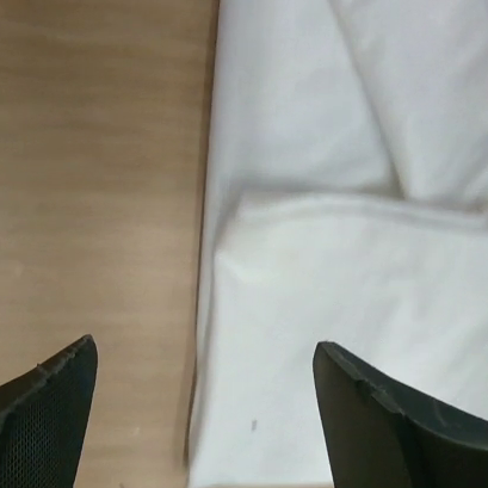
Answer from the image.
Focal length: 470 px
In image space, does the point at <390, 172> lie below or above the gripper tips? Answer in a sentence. In the picture, the point at <390, 172> is above the gripper tips.
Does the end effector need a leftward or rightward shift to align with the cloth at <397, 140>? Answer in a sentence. Compared with the jaws, the cloth at <397, 140> is off to the right.
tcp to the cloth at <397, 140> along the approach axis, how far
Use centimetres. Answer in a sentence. Along where the gripper points, the separation between its tips and the cloth at <397, 140> is 13.3cm.
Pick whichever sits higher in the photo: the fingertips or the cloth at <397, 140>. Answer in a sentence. In the photo, the cloth at <397, 140> appears higher than the fingertips.
